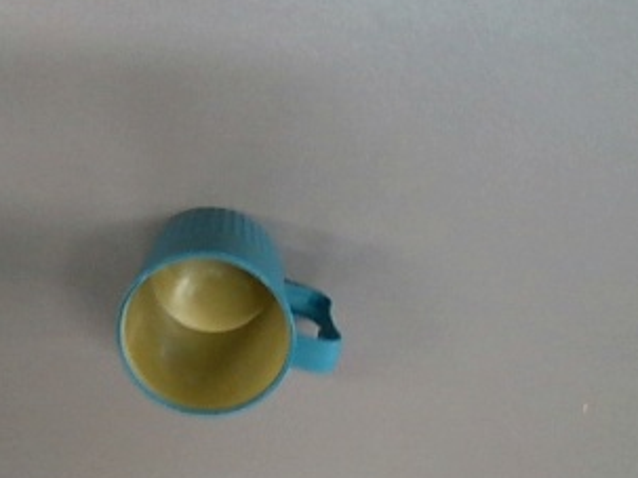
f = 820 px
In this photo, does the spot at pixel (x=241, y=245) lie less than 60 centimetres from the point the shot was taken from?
yes
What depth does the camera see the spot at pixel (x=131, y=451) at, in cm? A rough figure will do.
49
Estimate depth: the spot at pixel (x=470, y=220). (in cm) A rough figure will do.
46
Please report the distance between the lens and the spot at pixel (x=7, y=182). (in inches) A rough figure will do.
17
